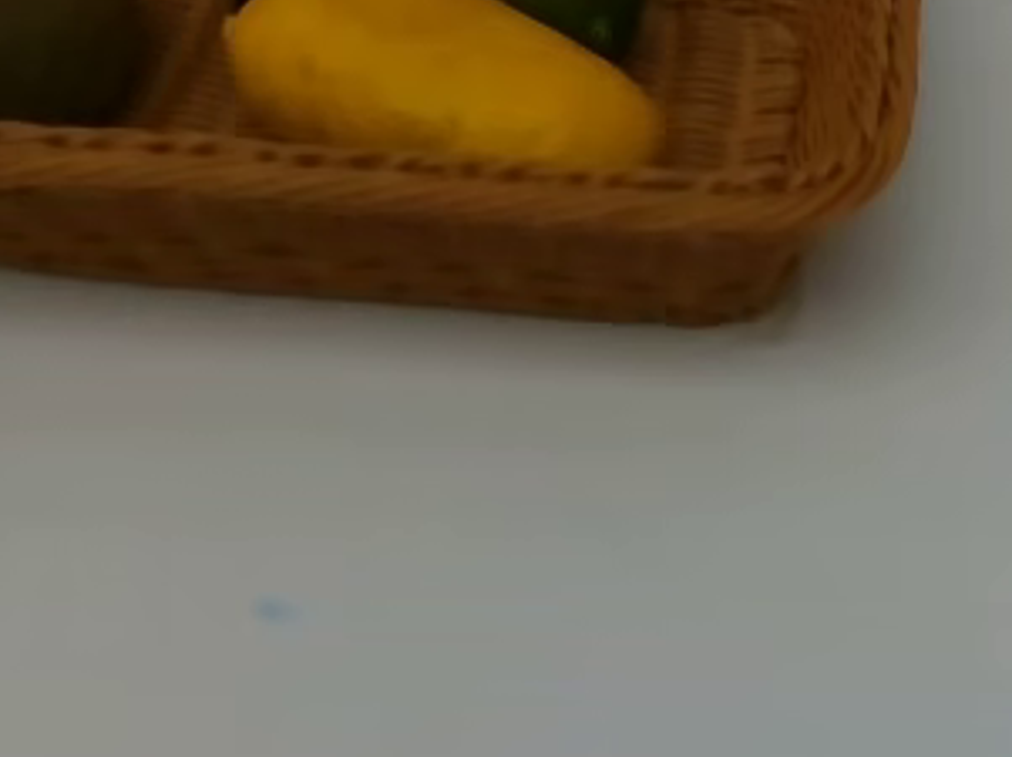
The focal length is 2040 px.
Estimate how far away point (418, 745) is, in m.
0.464
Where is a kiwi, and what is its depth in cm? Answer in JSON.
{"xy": [38, 21], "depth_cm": 55.4}
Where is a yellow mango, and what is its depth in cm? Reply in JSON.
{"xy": [405, 62], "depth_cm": 53.7}
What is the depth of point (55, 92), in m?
0.559
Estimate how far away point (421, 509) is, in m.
0.514
